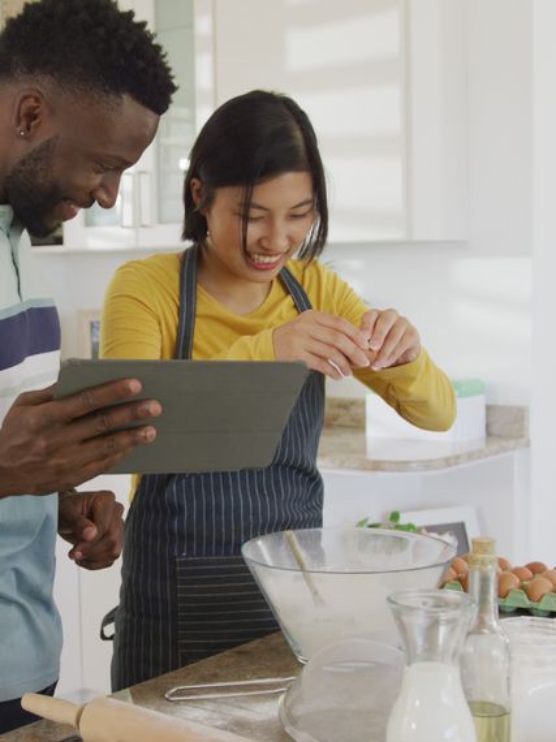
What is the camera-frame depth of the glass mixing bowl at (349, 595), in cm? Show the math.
Edges: (263, 595), (455, 554)
Actual span across the line of sight ≈ 20.7 cm
Apparent span = √((455 − 263)² + (595 − 554)²) = 196 px
Focal length ≈ 1240 px
Depth = focal length × actual span ÷ apparent span = 1240 × 20.7 ÷ 196 = 131.0 cm
